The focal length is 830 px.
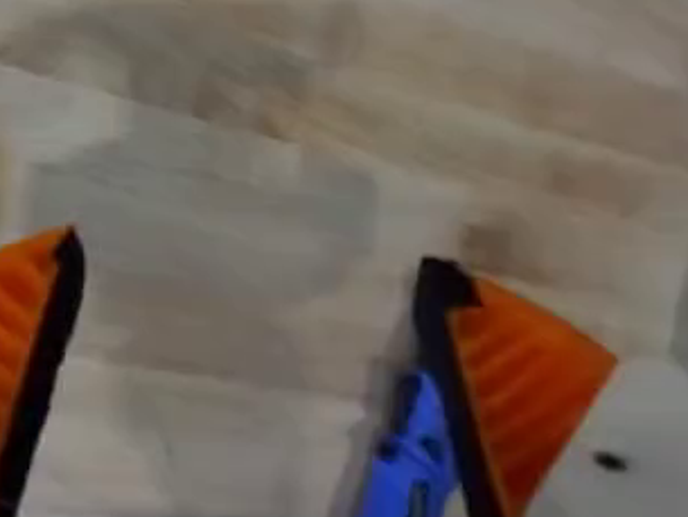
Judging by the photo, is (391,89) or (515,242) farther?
(515,242)

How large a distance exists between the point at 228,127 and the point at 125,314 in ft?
0.370

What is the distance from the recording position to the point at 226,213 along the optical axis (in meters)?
0.435

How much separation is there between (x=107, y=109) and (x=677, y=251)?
14.28 inches

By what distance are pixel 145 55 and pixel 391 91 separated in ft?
0.447

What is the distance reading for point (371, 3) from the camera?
1.455 ft

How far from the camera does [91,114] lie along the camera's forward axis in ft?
1.312

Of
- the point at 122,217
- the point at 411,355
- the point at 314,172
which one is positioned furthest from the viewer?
the point at 411,355

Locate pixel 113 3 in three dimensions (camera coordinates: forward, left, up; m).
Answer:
(0.394, 0.114, 0.127)

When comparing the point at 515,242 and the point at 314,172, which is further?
the point at 515,242

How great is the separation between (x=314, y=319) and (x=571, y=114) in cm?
19.4

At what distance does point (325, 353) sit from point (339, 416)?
0.039 metres

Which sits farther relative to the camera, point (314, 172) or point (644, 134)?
point (644, 134)

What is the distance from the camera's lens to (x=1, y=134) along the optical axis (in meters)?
0.385

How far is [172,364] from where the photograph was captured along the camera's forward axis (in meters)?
0.440

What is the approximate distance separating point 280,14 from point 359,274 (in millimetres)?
149

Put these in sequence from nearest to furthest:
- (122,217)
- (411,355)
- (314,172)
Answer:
(122,217) < (314,172) < (411,355)

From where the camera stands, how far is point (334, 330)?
471 mm

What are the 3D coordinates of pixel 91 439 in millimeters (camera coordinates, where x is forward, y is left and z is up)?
(431, 135, -97)

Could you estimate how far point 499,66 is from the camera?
1.569 feet

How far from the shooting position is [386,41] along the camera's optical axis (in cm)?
45.1

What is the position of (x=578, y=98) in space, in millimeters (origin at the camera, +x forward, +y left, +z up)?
(501, -135, 94)

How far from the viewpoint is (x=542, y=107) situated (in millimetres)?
493
